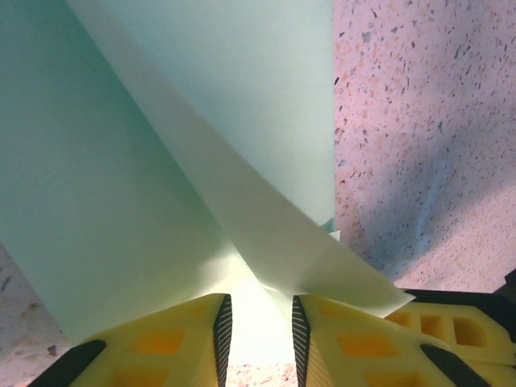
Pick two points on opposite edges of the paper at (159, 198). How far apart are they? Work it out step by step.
Actual size ~ 6.0 cm
Opposite edges: (51, 312), (220, 135)
Apparent size = sqrt((220 - 51)**2 + (312 - 135)**2) = 245 px
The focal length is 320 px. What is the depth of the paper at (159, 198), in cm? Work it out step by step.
Distance from the camera = focal length * actual size / apparent size = 320 * 6.0 / 245 = 7.8 cm
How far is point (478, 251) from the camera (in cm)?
25.6
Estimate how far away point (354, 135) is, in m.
0.12
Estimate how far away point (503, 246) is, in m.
0.29
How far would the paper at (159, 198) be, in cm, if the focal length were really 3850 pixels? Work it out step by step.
Distance from the camera = focal length * actual size / apparent size = 3850 * 6.0 / 245 = 94.3 cm
